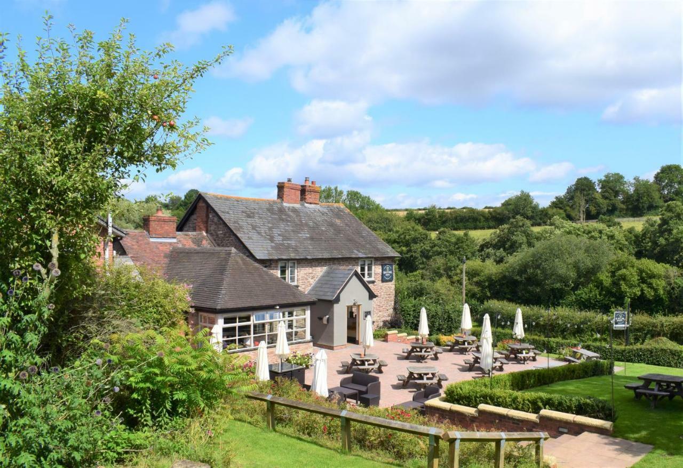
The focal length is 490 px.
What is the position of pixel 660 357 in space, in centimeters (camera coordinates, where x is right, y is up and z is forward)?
(1427, -552, 2197)

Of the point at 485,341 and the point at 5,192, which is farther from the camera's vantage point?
the point at 485,341

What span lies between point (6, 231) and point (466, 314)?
19.4 meters

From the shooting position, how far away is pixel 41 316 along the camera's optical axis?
6641mm

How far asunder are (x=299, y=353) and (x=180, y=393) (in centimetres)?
1334

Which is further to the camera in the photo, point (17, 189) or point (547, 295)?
point (547, 295)

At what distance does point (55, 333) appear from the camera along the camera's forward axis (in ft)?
33.3

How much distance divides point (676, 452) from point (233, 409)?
8965 millimetres

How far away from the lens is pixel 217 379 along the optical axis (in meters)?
8.76

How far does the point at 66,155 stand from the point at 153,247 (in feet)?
52.0

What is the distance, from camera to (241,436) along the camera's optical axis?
8.91m

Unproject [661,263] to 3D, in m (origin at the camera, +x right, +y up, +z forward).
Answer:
(21.35, -1.96, 32.72)

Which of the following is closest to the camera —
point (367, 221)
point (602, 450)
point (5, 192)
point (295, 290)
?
point (5, 192)

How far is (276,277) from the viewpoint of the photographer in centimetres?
2238

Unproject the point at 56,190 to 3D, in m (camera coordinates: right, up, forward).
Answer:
(-4.77, 0.72, 8.23)

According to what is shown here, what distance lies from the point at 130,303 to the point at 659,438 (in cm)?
1327

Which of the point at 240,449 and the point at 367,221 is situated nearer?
the point at 240,449

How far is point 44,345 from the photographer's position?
33.5 feet

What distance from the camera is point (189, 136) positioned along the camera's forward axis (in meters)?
9.66

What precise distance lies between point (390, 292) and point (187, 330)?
20869mm

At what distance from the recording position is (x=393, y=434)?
8.73 m

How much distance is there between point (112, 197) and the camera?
9125 mm

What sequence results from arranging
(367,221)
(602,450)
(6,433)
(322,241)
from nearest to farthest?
(6,433)
(602,450)
(322,241)
(367,221)
